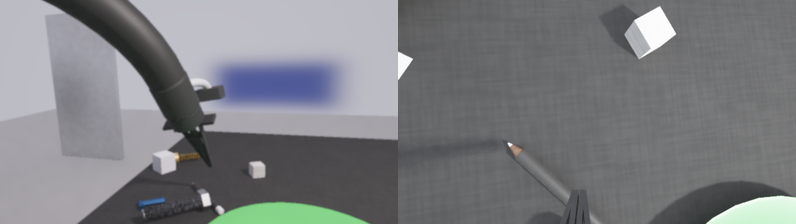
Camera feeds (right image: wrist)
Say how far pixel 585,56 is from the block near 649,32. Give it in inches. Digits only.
2.2
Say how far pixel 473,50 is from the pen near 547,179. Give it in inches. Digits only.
4.5
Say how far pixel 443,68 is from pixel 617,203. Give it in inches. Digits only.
6.9
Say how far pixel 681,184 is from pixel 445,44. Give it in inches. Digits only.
8.9
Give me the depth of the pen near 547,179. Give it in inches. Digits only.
6.0
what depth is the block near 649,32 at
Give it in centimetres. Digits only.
15.9
